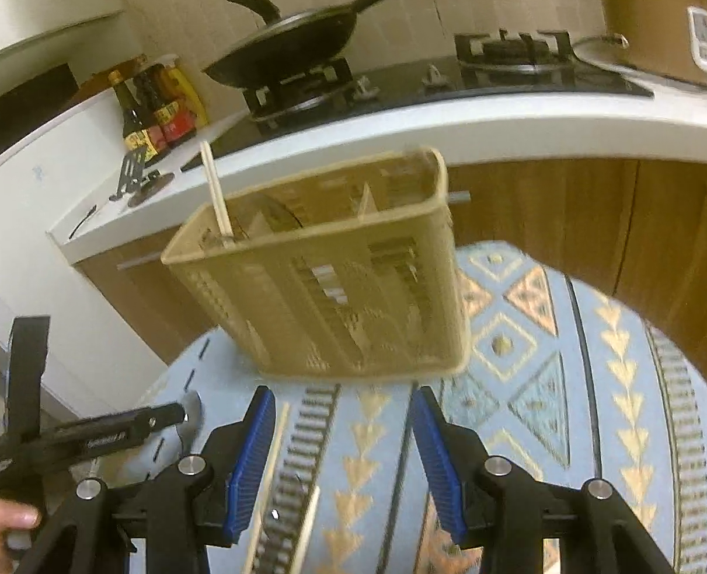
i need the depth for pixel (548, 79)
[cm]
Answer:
Pixel (548, 79) has a depth from the camera of 40cm.
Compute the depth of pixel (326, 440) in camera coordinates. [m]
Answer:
In camera coordinates, pixel (326, 440) has a depth of 0.25m.
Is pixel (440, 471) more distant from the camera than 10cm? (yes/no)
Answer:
no
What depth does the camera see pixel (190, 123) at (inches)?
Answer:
The depth of pixel (190, 123) is 32in.
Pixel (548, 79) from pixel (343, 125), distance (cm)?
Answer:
The real-world distance between pixel (548, 79) and pixel (343, 125) is approximately 31cm.
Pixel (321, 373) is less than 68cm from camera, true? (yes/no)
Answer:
yes
